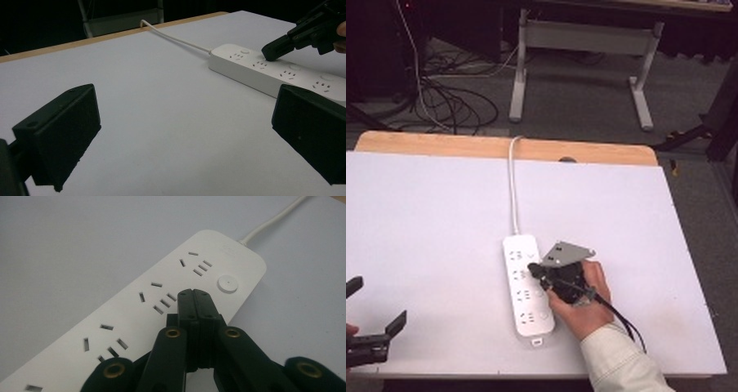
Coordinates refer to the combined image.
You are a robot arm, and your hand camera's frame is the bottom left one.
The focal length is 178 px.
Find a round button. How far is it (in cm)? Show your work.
Pixel: (227, 283)
Edge pixels: (218, 279), (236, 288)
Span in the image = sqrt((236 - 218)**2 + (288 - 279)**2) = 20 px
Real span ~ 1.4 cm
Depth = focal length * real span / span in the image = 178 * 1.4 / 20 = 12.5 cm
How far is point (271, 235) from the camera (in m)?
0.214
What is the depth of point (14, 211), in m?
0.205
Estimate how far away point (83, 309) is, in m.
0.144
